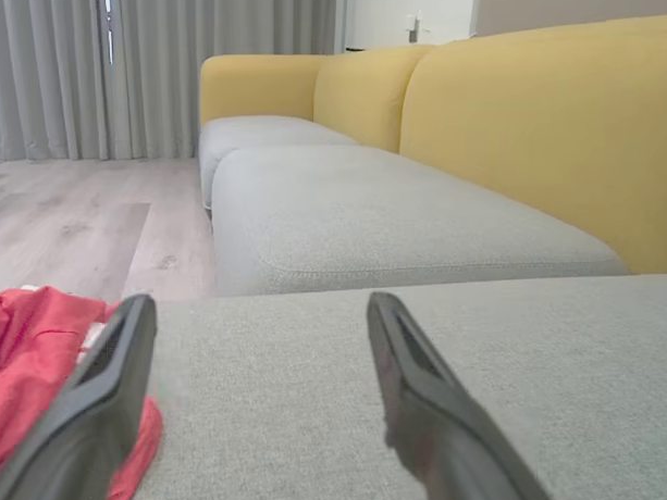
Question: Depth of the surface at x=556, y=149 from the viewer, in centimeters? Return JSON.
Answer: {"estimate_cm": 105.7}

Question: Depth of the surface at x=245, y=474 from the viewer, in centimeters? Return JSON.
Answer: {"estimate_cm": 26.4}

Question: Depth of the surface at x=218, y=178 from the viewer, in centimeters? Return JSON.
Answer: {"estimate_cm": 145.4}

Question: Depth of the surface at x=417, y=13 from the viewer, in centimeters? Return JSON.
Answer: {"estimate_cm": 240.8}

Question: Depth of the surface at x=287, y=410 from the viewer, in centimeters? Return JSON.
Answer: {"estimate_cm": 31.7}

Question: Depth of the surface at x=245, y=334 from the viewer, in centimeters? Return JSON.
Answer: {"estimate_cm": 41.3}

